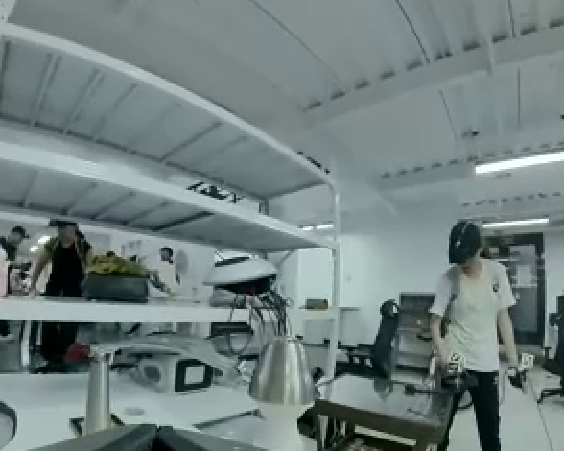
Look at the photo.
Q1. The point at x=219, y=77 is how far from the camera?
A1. Seen from the camera, the point at x=219, y=77 lies at a depth of 229.3 cm.

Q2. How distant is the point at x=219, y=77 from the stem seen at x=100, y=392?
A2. The straight-line distance between the stem seen at x=100, y=392 and the point at x=219, y=77 is 250.6 cm.

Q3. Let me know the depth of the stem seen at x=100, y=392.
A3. From where the picture was taken, the stem seen at x=100, y=392 is about 22.4 cm away.

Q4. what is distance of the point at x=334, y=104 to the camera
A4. The point at x=334, y=104 is at a depth of 269.2 cm.

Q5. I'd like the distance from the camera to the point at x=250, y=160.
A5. The point at x=250, y=160 is at a depth of 164.3 cm.

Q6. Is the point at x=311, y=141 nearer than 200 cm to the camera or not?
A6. No.

